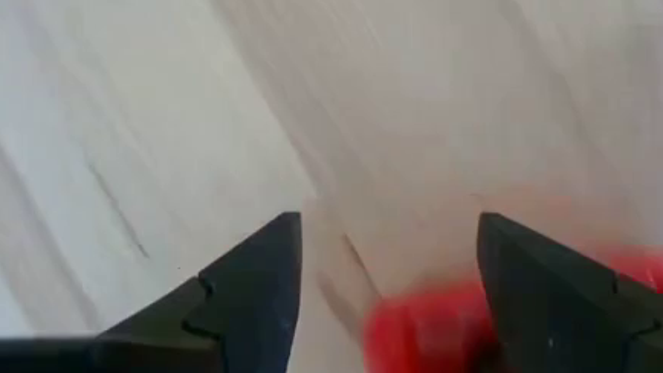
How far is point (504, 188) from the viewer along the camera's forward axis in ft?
0.573

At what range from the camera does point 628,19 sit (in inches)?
6.61

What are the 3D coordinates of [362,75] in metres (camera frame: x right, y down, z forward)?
(0.011, -0.040, 0.176)

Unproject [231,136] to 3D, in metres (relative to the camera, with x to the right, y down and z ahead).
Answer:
(-0.036, -0.018, 0.180)

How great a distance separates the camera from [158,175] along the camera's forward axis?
7.22 inches

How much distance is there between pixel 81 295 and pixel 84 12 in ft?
0.341

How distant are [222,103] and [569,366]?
142 mm

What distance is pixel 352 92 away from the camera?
17.6cm

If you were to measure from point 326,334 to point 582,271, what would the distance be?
0.395 ft

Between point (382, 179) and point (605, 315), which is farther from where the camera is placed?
point (382, 179)

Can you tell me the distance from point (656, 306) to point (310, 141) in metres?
0.128

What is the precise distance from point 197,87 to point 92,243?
6.9 centimetres

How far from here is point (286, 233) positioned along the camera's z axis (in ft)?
0.310

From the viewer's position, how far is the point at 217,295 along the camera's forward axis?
69 millimetres

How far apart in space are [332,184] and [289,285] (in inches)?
3.49

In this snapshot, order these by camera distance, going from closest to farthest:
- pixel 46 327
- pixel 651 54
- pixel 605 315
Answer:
pixel 605 315
pixel 651 54
pixel 46 327

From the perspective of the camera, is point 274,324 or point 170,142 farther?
point 170,142

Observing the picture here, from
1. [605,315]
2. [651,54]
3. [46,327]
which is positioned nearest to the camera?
[605,315]

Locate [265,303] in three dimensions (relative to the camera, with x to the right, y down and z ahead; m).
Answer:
(-0.010, 0.017, 0.076)

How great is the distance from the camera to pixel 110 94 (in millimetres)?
183

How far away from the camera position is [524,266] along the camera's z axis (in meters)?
0.084

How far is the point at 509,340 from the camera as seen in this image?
92 mm

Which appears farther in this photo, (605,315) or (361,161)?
(361,161)
